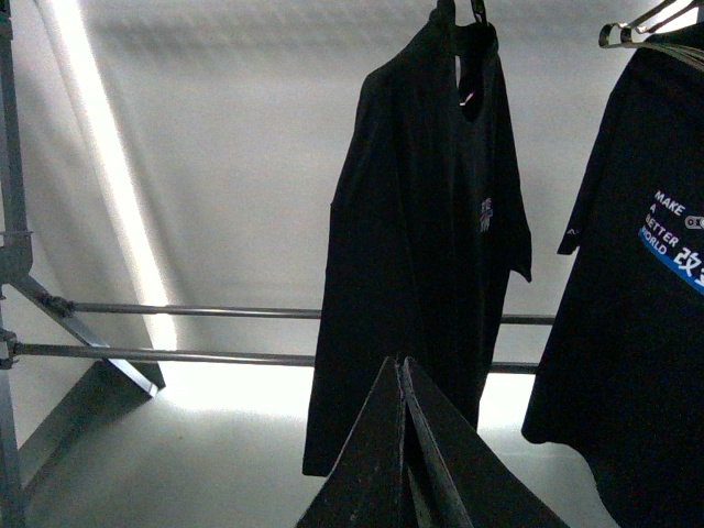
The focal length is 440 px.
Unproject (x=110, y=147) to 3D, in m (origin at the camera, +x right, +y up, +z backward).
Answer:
(-0.669, 0.335, -1.199)

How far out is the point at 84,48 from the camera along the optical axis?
1075 mm

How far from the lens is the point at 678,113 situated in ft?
1.84

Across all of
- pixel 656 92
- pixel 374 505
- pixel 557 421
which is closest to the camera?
pixel 374 505

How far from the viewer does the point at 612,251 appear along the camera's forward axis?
0.69 m

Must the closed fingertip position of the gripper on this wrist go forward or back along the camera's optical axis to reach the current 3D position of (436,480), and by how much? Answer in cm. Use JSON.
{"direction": "back", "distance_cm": 3.0}

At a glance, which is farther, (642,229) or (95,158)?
(95,158)

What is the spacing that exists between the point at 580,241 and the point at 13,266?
1166mm

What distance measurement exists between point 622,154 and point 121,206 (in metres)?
1.25

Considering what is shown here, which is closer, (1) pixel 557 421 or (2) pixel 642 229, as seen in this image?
(2) pixel 642 229

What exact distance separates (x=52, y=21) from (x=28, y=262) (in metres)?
0.56

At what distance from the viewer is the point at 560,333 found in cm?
78.3

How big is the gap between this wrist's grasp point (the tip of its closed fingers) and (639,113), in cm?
70.5

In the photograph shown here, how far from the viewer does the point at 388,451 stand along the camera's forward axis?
70mm

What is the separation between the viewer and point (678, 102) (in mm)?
556

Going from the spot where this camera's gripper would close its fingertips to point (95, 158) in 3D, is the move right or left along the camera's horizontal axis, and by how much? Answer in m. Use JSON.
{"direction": "left", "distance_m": 0.714}

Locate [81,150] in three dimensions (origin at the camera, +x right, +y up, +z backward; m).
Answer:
(-0.749, 0.330, -1.200)

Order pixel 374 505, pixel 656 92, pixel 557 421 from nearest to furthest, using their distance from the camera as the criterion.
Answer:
pixel 374 505 → pixel 656 92 → pixel 557 421

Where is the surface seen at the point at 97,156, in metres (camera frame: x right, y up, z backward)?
(-0.695, 0.307, -1.182)

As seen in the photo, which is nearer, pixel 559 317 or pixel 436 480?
pixel 436 480

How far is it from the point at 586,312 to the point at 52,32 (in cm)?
130.9

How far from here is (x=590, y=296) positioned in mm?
736

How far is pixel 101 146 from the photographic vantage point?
117.4 centimetres

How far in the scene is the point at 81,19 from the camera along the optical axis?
1.06 metres

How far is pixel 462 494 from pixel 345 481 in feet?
0.06

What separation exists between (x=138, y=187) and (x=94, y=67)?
12.93 inches

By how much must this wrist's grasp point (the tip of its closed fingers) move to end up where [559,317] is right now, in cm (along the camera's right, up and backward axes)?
(36.1, -6.3, -67.8)
